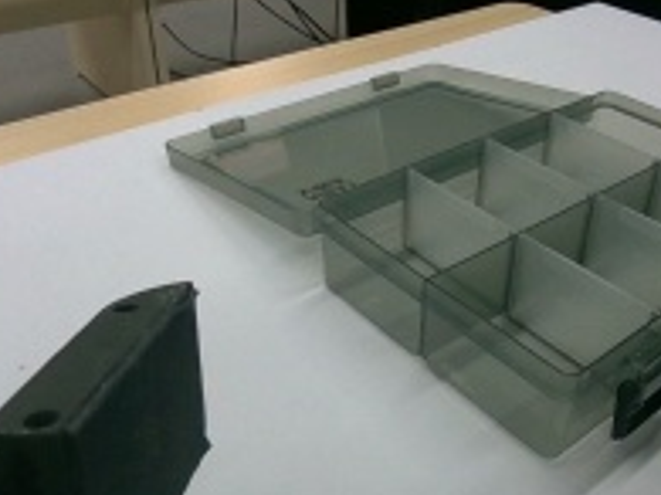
please estimate depth for the spot at pixel 25,79
Answer in mm. Use a full sentence. -> The range from the camera to the spot at pixel 25,79 is 2295 millimetres.
please estimate depth for the spot at pixel 428,83
Answer in mm. Use a full sentence. -> The range from the camera to the spot at pixel 428,83 is 500 millimetres.
please estimate depth for the spot at pixel 628,350
Answer in mm. Use a full sentence. -> The range from the camera to the spot at pixel 628,350 is 224 millimetres.
please estimate depth for the spot at pixel 361,445
Answer in mm. Use a full sentence. -> The range from the camera to the spot at pixel 361,445 is 245 millimetres.
